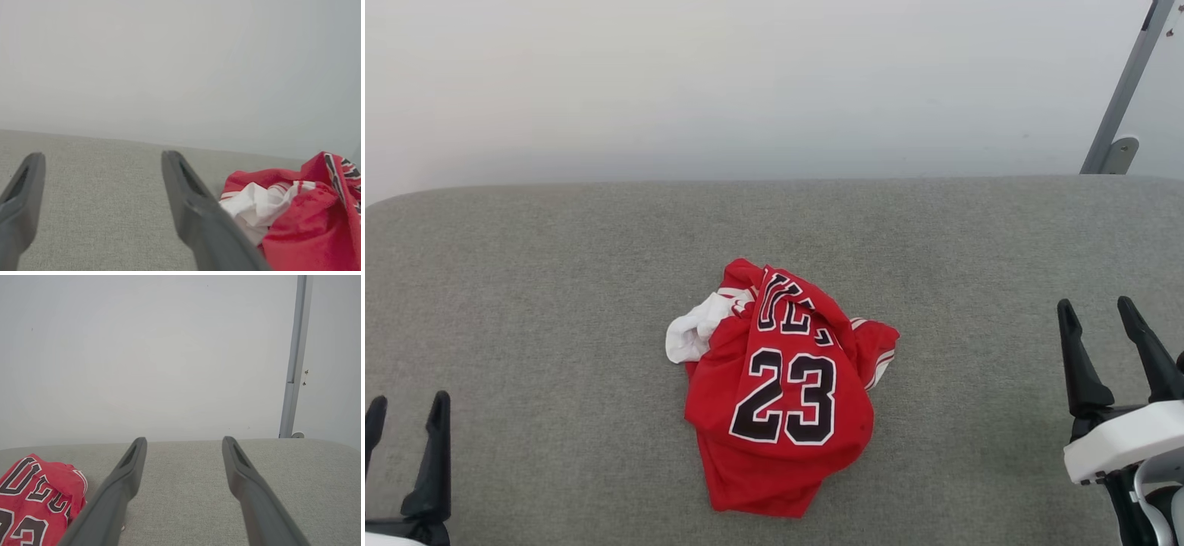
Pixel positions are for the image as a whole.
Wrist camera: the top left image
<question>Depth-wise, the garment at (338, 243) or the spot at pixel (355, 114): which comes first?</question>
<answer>The garment at (338, 243).</answer>
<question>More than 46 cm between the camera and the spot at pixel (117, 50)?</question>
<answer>Yes.</answer>
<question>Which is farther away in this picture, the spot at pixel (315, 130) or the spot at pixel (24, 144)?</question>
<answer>The spot at pixel (315, 130).</answer>
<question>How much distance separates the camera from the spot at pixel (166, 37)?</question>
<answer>About 60 cm.</answer>
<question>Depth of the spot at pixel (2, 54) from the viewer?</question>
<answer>About 51 cm.</answer>
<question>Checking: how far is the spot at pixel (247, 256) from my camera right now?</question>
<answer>About 7 cm.</answer>
